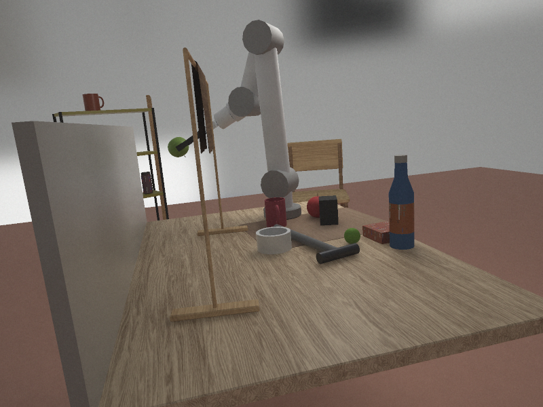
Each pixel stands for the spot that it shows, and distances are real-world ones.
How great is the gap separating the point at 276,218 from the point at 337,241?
9.77 inches

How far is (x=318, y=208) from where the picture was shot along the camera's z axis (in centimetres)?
132.6

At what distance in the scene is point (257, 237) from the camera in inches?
41.19

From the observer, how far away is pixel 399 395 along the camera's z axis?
1.475 m

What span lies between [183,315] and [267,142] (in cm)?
77.4

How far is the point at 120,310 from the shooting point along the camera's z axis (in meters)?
0.743

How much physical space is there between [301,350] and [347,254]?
398 mm

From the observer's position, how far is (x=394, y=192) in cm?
97.0

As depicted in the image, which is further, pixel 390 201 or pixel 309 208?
pixel 309 208

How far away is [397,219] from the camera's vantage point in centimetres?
97.8

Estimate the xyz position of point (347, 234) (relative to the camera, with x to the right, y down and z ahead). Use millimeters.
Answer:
(199, 81, 1048)

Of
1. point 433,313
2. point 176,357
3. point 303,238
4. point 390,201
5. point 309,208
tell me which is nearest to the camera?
point 176,357

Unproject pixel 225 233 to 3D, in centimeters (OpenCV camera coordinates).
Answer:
(-14.5, 9.3, 126.2)

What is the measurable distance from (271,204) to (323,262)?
1.244ft

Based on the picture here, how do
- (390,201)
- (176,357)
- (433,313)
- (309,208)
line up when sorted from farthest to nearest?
(309,208) → (390,201) → (433,313) → (176,357)

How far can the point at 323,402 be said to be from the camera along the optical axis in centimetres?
146.8

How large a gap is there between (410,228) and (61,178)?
0.785m

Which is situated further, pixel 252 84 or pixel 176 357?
pixel 252 84

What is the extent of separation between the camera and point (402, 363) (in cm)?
58.0

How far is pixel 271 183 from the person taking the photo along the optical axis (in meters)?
1.359

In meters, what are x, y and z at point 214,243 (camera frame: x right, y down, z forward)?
(-0.167, 0.118, 1.165)

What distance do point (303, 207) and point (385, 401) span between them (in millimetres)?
769

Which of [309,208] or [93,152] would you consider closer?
[93,152]
